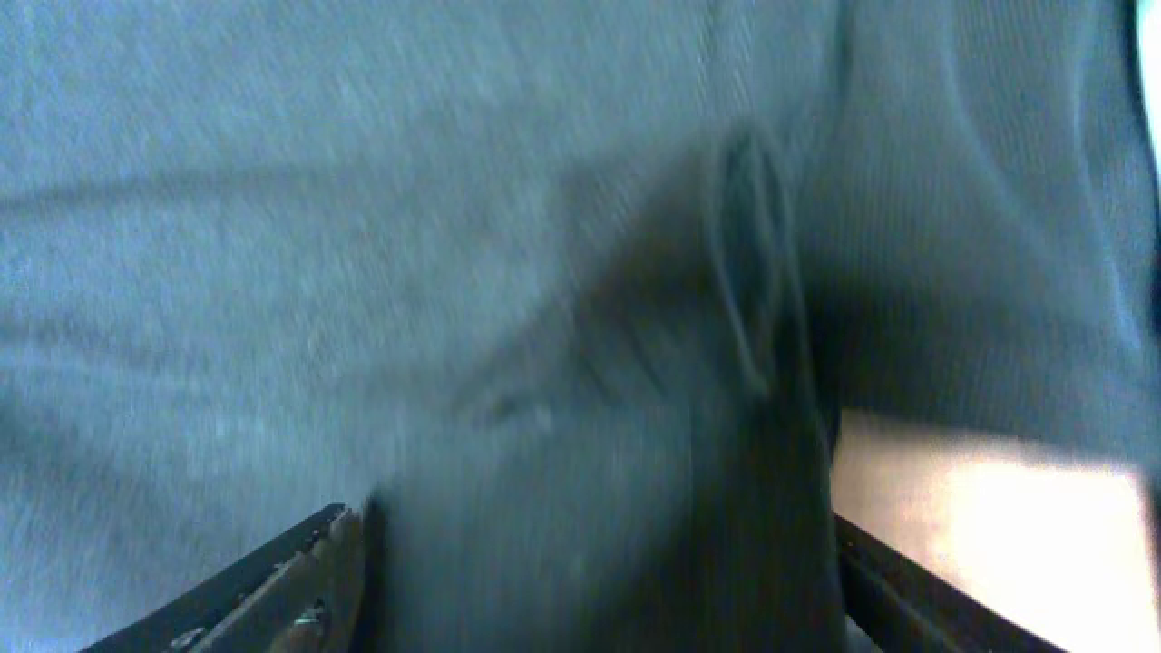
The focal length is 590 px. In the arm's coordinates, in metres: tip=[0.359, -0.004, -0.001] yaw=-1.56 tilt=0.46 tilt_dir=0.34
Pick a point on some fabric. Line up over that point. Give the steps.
Fabric: pixel (309, 171)
Going straight down, the gripper lands at: (577, 532)
Gap right in the image ≈ -0.051 m
Gap up in the image ≈ 0.063 m
Image right, in the arm's axes = (cos(yaw), sin(yaw)) = (cos(-1.56), sin(-1.56)) = (0.011, -1.000)
Image up, in the arm's axes = (-sin(yaw), cos(yaw)) = (1.000, 0.011)
Move = gap right × image right + gap up × image up = -0.051 × (0.011, -1.000) + 0.063 × (1.000, 0.011) = (0.062, 0.052) m
New position = tip + move = (0.359, -0.004) + (0.062, 0.052) = (0.421, 0.048) m
Distance to move = √(0.062² + 0.052²) = 0.081 m
Already lined up (within 0.02 m)? 0.081 ≥ 0.02, so no
